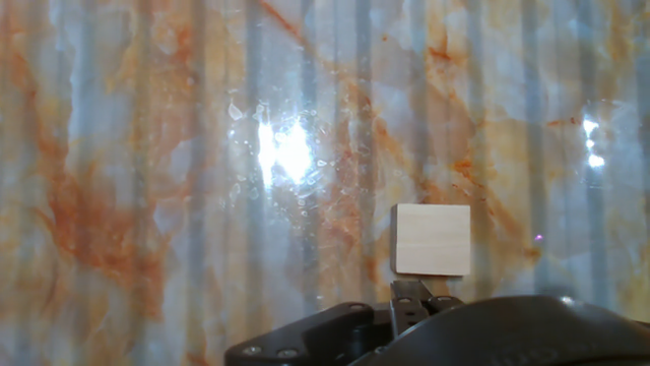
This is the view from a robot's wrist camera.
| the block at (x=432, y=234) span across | 2.0 inches |
